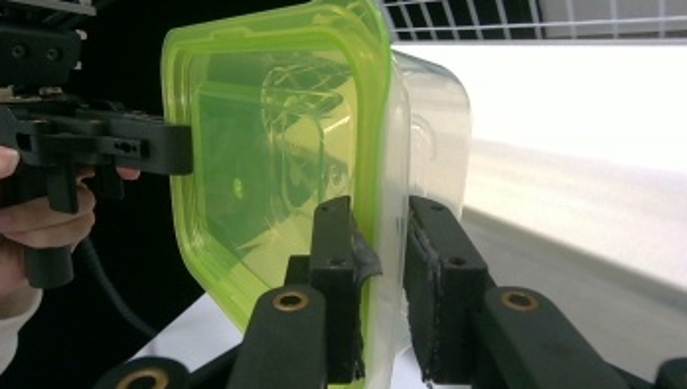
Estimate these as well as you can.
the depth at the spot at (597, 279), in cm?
35.1 centimeters.

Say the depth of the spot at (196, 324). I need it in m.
0.564 meters.

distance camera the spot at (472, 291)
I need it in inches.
2.7 inches.

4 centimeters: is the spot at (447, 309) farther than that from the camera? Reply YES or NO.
YES.

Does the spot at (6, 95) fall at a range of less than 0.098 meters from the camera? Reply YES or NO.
NO.

